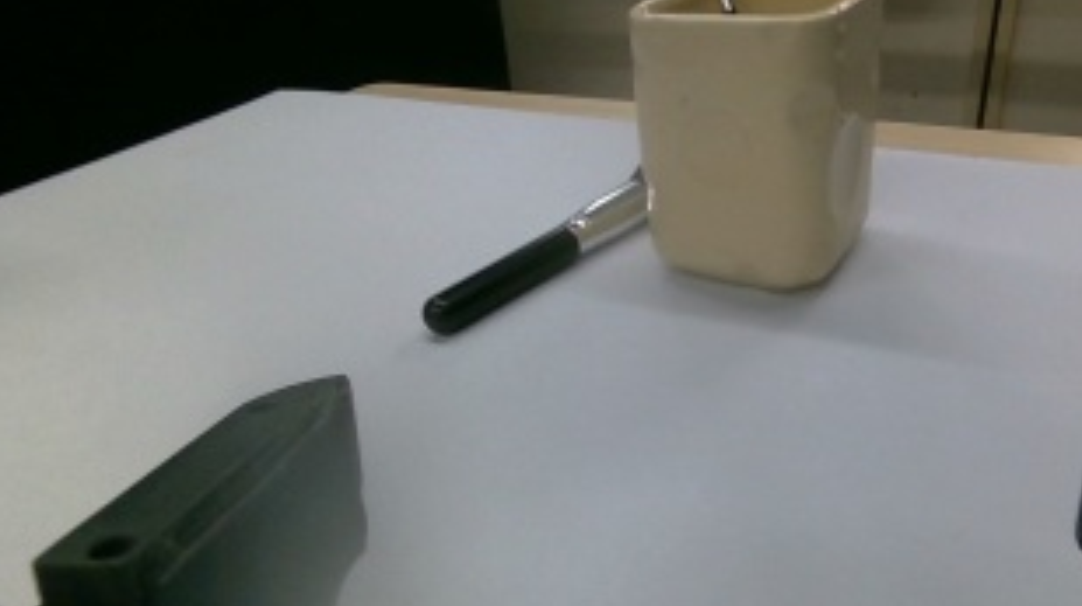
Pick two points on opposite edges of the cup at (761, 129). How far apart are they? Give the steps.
Actual span ≈ 9.4 cm
Edges: (639, 129), (873, 129)
Apparent span = 873 − 639 = 234 px
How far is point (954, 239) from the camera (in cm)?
34.0
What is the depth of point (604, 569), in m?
0.210
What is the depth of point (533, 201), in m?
0.421
